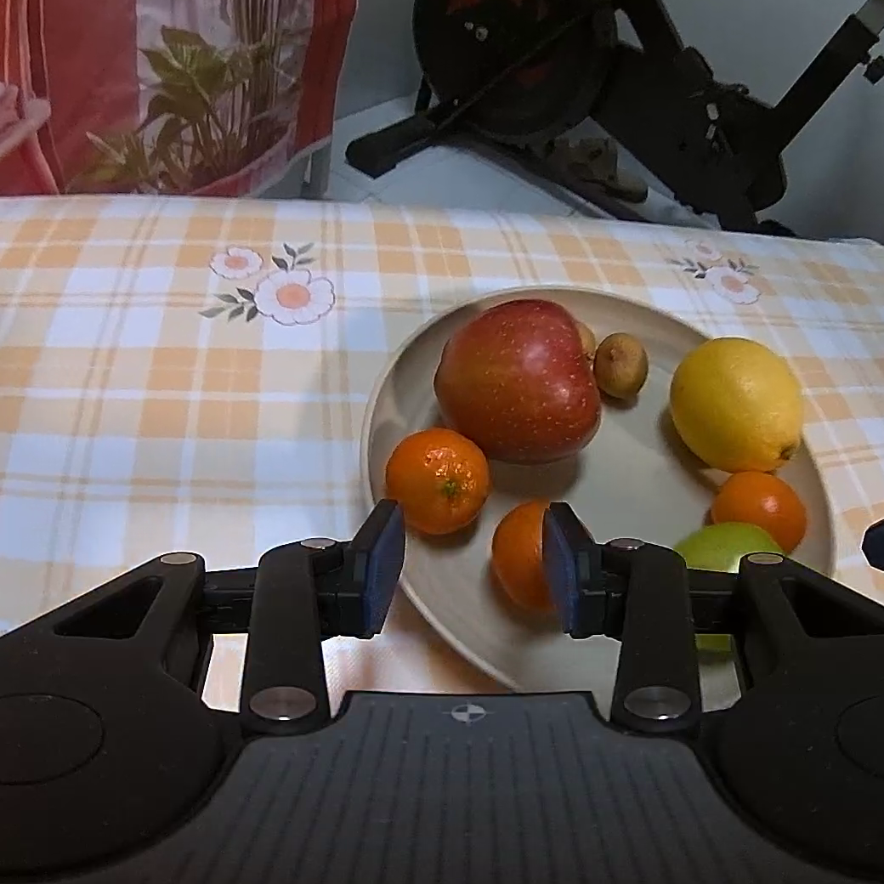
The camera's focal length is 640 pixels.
Query: If a reach ended at the reddish apple at x=513, y=375 instead of the yellow fruit at x=735, y=393, which way must the arm go to fix it, right or left?
Result: right
Query: Imagine looking back at the camera from the far side of the scene. Would the reddish apple at x=513, y=375 be on your right or left compared to the yellow fruit at x=735, y=393?
Result: right
